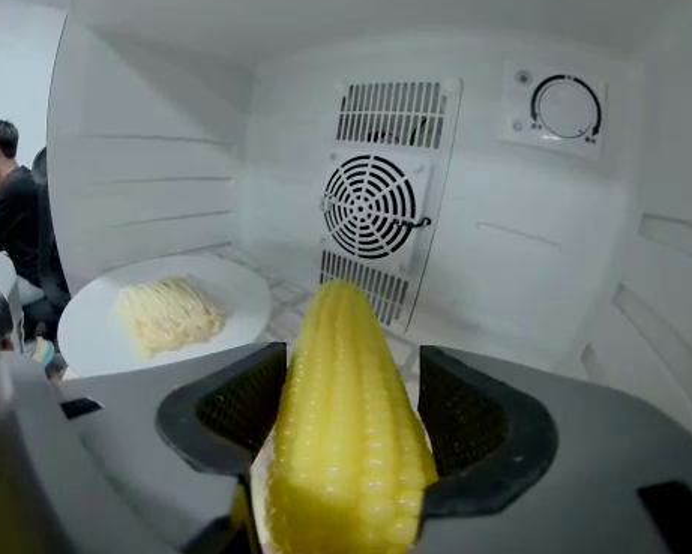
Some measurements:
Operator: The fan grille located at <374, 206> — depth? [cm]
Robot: About 15.3 cm.
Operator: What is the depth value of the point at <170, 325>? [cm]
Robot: About 11.6 cm.
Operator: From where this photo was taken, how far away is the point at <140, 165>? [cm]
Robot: About 14.9 cm.
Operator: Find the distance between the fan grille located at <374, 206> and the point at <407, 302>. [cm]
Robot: About 7.7 cm.
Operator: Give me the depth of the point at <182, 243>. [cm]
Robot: About 21.8 cm.
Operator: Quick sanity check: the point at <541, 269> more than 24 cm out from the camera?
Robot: Nope.
